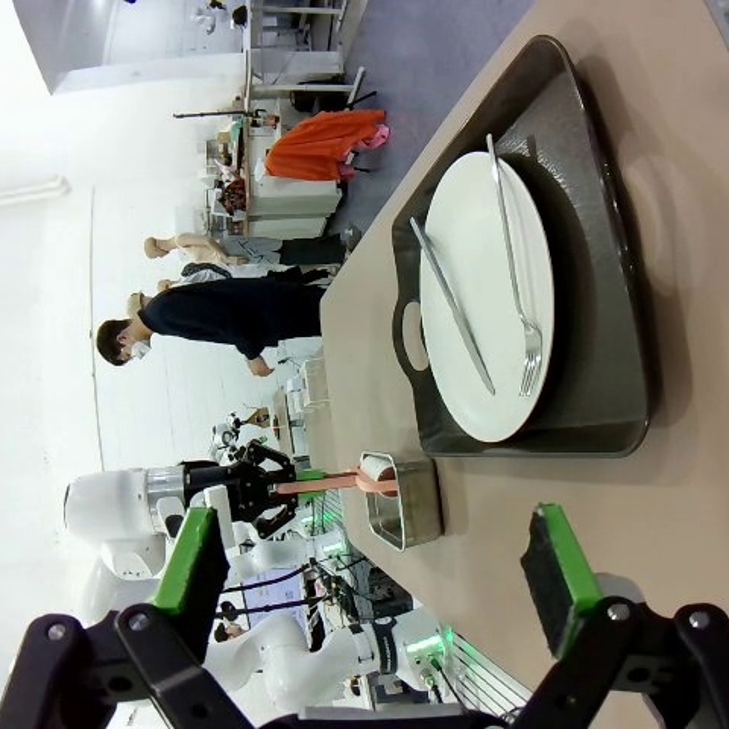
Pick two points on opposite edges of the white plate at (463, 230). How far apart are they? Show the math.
Actual size: about 25.1 cm
Edges: (487, 157), (487, 441)
Size in the image = 441 - 157 = 284 px
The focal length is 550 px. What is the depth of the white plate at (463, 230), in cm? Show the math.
Distance from the camera = focal length * actual size / size in the image = 550 * 25.1 / 284 = 48.6 cm
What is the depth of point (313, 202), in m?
4.13
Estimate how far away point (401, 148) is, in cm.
298.8
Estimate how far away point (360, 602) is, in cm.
217.8
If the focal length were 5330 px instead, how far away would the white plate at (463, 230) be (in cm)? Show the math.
Distance from the camera = focal length * actual size / size in the image = 5330 * 25.1 / 284 = 471.1 cm
